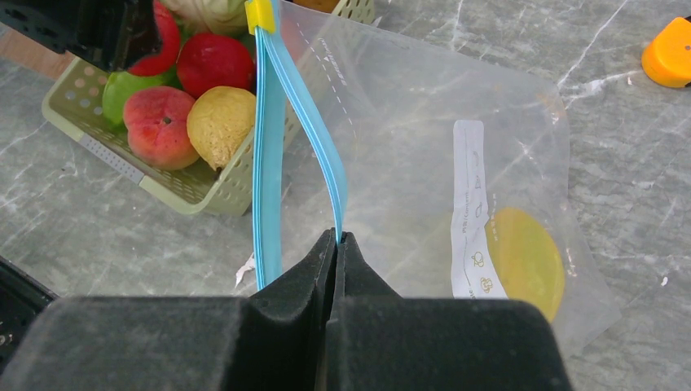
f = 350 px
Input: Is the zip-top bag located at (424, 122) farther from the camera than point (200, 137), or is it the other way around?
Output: the zip-top bag located at (424, 122)
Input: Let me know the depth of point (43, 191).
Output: Around 40.9 centimeters.
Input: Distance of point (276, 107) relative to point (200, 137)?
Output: The distance is about 17.3 centimeters.
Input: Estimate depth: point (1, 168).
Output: I'd estimate 42.6 centimeters.
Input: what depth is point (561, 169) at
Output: I'd say 32.7 centimeters.
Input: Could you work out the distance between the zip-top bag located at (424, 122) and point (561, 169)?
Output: It comes to 13.5 centimeters.
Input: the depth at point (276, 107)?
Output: It's roughly 15.5 centimeters from the lens.
